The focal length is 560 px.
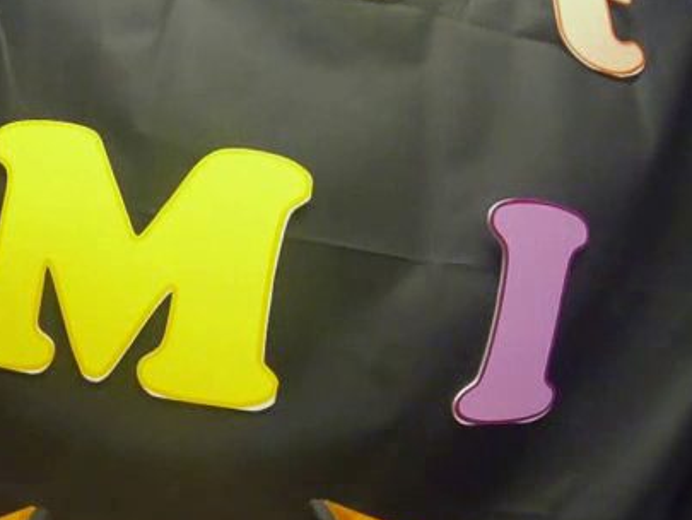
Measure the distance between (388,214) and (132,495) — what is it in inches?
18.32

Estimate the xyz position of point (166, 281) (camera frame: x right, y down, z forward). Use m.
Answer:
(-0.187, 0.026, 0.552)

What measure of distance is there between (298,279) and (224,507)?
1.010 feet

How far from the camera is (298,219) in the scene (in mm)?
600

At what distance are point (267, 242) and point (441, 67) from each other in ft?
1.201

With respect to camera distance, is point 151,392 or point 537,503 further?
point 537,503

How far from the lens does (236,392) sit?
56.0cm

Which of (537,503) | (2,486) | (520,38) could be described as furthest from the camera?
(520,38)

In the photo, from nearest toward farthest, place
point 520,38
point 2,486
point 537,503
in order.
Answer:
point 2,486 < point 537,503 < point 520,38

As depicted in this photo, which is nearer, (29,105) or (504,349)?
(29,105)

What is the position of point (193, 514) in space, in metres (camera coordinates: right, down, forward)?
(-0.156, 0.334, 0.554)

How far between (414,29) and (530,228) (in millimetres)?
335

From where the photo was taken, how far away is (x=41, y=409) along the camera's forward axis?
0.504 metres

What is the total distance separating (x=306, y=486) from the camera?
0.585 meters

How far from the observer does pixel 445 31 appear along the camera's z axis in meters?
0.716

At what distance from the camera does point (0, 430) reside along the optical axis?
0.491 metres

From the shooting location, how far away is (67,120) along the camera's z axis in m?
0.549

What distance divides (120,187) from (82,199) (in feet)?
0.145

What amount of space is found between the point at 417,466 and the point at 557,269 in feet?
1.062

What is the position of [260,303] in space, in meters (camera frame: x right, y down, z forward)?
(-0.090, 0.053, 0.577)

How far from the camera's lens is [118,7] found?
23.22 inches

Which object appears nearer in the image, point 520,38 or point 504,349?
point 504,349

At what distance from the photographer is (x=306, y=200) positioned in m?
0.606
